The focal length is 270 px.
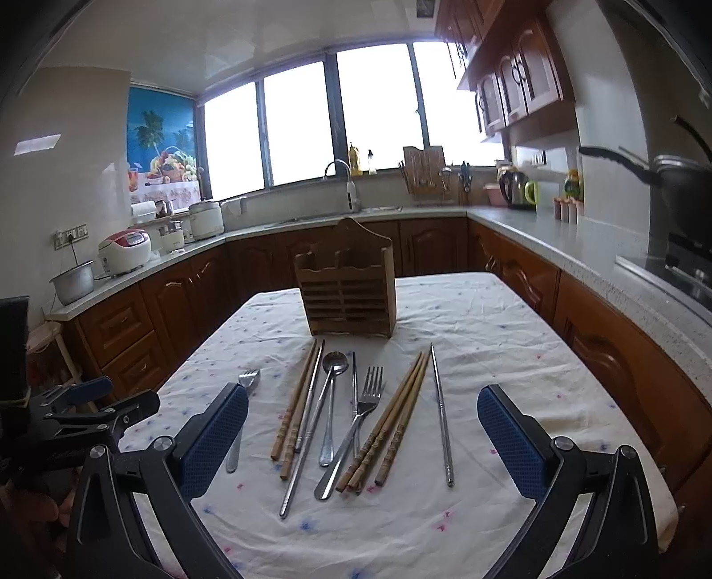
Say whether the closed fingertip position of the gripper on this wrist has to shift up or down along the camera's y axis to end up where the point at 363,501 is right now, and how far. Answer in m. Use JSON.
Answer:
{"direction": "down", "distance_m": 0.125}

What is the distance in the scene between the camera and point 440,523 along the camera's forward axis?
0.155 m

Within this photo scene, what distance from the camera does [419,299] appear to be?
0.548 m

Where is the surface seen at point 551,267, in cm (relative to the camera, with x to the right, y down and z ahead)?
(40.8, -8.1, 48.3)

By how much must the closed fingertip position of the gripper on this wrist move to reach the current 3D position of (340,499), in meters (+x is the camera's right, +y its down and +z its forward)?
(-0.019, 0.127, 0.061)

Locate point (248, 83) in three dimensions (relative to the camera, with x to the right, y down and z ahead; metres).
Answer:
(-1.000, -1.969, 1.668)

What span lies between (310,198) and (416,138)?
36.94 inches

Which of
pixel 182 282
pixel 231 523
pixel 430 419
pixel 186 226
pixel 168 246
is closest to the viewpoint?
pixel 231 523

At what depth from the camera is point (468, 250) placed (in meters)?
1.336

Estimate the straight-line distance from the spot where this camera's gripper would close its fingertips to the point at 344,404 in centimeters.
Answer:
19.3

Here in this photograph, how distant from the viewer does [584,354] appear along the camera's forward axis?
359 millimetres

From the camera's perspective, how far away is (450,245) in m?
1.362

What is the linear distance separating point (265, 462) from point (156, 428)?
7.20 inches

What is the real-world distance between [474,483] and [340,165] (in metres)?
2.077

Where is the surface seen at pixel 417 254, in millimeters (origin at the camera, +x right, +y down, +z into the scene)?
(293, -271, 1414)

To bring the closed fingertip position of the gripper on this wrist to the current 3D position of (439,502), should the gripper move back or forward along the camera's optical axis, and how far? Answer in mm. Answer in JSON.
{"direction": "forward", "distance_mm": 44}

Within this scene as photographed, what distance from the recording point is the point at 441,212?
130.6 centimetres

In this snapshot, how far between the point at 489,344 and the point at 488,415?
306 millimetres

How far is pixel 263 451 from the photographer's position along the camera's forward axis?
0.243 meters

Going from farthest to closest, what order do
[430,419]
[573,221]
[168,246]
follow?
[168,246] > [573,221] > [430,419]

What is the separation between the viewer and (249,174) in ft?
6.738

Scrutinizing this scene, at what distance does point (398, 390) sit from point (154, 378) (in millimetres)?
1213

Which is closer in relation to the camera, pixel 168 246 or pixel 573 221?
pixel 573 221

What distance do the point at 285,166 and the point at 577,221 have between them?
208.4cm

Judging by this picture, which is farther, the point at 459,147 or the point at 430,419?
the point at 459,147

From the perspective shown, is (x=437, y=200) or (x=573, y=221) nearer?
(x=573, y=221)

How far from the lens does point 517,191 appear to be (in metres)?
1.261
